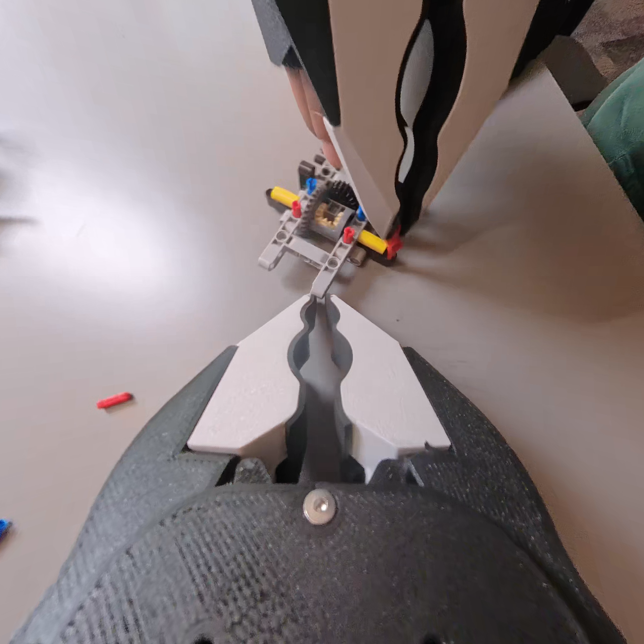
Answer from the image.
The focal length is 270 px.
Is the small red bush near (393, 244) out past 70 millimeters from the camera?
Yes
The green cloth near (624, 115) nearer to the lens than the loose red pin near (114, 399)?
No
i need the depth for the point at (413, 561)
Approx. 44 millimeters
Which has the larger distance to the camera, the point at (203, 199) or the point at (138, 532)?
The point at (203, 199)
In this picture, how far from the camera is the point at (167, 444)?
Approx. 64 millimeters
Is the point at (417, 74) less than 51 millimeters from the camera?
No
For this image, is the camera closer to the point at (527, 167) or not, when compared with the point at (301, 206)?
No
